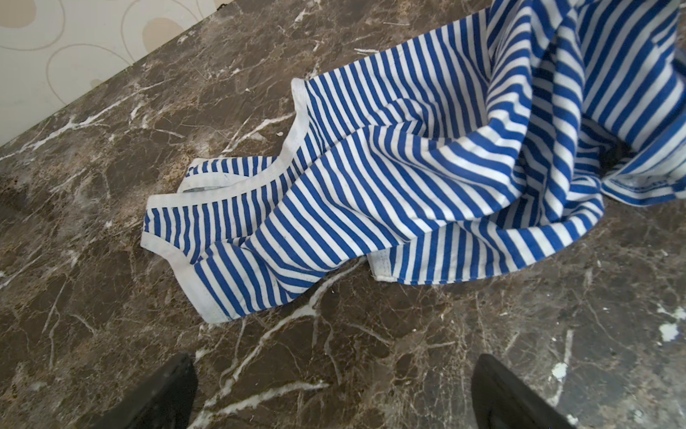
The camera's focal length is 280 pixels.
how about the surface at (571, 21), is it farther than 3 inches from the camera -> Yes
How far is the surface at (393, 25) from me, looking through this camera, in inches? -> I'd estimate 11.3 inches.
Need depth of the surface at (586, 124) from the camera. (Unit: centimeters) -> The surface at (586, 124) sits about 18.8 centimeters away.
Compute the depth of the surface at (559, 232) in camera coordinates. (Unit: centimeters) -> About 15.0 centimeters from the camera.
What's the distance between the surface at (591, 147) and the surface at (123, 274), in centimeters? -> About 37.9 centimeters apart.
